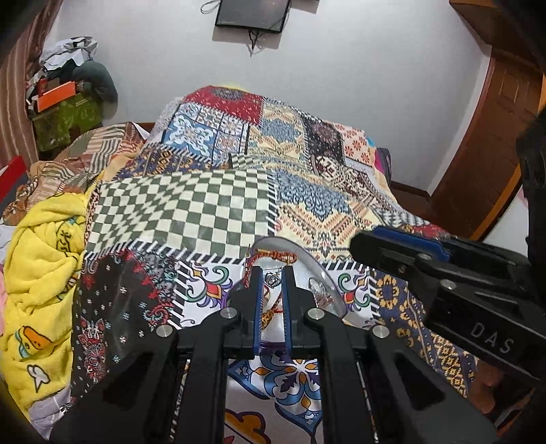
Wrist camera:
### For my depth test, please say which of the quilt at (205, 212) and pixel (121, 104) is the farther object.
pixel (121, 104)

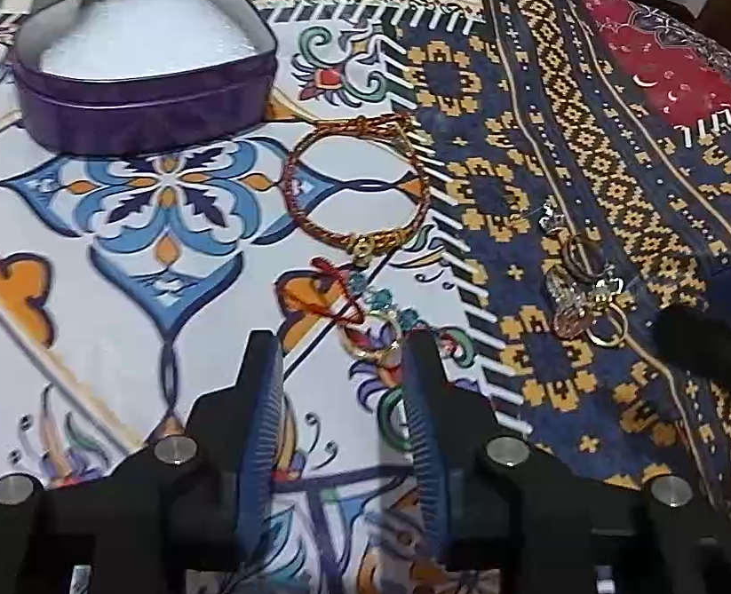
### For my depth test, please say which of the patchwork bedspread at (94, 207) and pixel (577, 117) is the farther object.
pixel (577, 117)

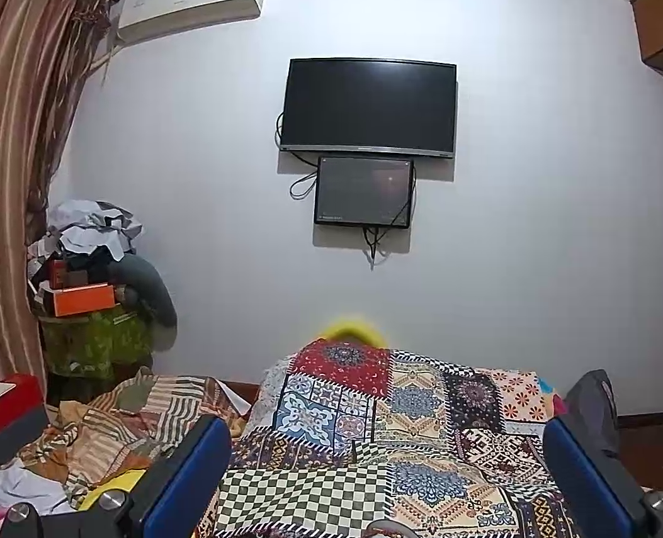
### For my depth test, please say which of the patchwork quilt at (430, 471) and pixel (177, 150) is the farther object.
pixel (177, 150)

